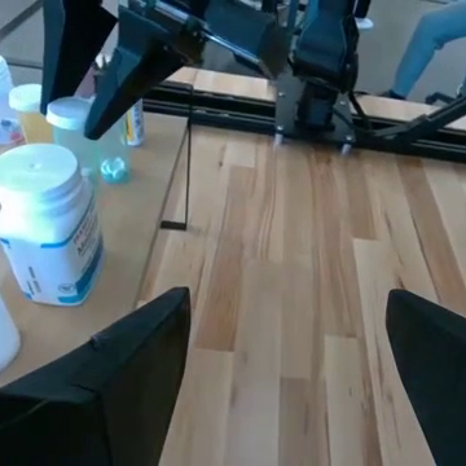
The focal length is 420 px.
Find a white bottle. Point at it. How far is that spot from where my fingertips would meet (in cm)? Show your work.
Where the fingertips would meet: pixel (298, 309), depth: about 11.0 cm
White bottle: pixel (47, 227), depth: about 20.0 cm
Forward = object depth - fingertip depth = 20.0 - 11.0 = 9.0 cm
Right of the fingertips: about -11.2 cm
Down from the fingertips: about -2.3 cm
Straight-line distance = sqrt(forward^2 + right^2 + down^2) = sqrt(9.0^2 + (-11.2)^2 + (-2.3)^2) = 14.6 cm
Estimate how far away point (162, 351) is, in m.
0.081
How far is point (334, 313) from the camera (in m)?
0.446
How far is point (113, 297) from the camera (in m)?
0.253
